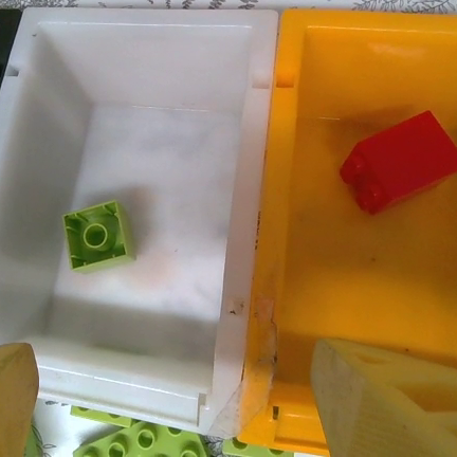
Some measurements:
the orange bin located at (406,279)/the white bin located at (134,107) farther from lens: The white bin
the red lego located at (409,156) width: 3.2cm
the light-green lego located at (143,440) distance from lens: 20.3cm
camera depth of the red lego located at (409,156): 19.2cm
